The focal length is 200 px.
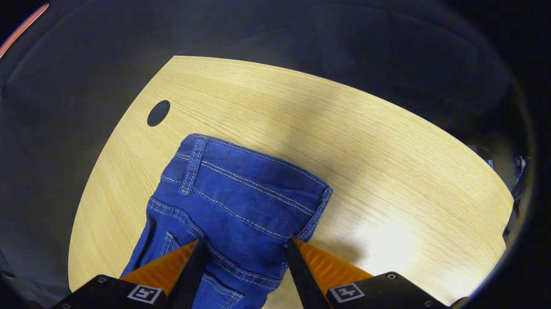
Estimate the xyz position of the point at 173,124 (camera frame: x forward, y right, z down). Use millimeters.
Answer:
(249, -146, -52)

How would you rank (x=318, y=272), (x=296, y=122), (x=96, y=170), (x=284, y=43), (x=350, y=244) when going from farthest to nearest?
1. (x=284, y=43)
2. (x=96, y=170)
3. (x=296, y=122)
4. (x=350, y=244)
5. (x=318, y=272)

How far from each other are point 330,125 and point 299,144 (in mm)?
38

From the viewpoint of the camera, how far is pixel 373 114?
6.75 inches

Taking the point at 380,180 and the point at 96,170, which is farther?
the point at 96,170

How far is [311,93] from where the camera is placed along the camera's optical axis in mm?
200

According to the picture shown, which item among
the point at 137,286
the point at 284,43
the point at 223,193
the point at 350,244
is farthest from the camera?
the point at 284,43

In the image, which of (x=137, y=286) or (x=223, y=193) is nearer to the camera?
(x=137, y=286)

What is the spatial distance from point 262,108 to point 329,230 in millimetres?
158

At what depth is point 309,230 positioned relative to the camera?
0.471ft

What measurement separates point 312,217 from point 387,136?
0.109 metres

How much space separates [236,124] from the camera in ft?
0.700

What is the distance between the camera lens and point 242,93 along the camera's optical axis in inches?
9.00

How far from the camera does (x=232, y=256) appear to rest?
13.9 centimetres

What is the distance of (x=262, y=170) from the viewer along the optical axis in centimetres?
16.9

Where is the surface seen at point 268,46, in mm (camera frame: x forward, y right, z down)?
(437, -6, -325)

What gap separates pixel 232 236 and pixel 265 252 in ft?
0.108

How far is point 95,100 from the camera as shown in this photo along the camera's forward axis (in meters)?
0.226

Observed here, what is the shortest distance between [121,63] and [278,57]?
0.394 meters

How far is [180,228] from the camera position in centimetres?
16.4

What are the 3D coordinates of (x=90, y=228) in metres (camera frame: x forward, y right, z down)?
(0.237, -0.391, 0.181)

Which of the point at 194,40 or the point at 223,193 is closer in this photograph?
the point at 223,193

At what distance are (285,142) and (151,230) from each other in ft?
0.619
